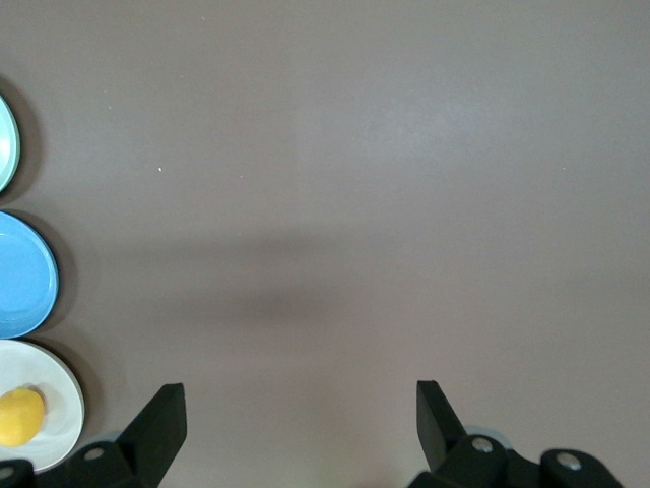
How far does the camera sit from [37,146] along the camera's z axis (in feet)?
1.84

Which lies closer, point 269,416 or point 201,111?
point 201,111

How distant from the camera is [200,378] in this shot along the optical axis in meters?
0.61

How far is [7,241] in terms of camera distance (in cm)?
57.9

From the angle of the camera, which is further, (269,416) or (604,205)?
(269,416)

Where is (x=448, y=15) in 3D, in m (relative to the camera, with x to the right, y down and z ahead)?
(0.157, -0.298, 0.506)

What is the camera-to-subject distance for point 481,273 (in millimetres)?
562

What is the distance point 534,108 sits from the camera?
1.705 feet

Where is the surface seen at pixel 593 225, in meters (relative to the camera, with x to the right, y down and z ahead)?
(0.370, -0.028, 0.542)

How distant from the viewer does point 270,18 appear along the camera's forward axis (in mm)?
517

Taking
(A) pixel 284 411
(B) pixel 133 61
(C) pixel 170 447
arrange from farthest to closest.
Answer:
(A) pixel 284 411
(B) pixel 133 61
(C) pixel 170 447

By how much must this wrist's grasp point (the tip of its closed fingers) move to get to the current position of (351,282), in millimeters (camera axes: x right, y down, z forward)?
(46, -7, 410)

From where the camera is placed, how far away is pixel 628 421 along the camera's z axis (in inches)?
23.23

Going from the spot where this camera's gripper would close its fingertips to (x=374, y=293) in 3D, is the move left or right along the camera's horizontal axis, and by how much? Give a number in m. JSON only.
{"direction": "right", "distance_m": 0.079}

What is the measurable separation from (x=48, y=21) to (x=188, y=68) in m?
0.20

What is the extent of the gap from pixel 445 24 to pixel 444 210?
24.3 cm

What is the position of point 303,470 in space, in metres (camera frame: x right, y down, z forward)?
(-0.040, 0.364, 0.633)

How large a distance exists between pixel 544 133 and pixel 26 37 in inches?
28.31

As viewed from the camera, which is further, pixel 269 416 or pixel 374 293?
pixel 269 416

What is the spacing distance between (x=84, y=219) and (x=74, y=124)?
0.443 ft

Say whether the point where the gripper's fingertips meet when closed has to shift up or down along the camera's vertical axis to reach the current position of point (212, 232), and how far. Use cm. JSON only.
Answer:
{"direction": "up", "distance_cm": 7.9}

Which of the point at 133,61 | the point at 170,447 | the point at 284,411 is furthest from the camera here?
the point at 284,411

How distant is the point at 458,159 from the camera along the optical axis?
0.54 m

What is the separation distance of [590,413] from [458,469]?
650 millimetres

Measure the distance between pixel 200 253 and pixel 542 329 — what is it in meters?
0.51

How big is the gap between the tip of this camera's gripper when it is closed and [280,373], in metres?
0.47

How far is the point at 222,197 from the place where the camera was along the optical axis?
0.56 metres
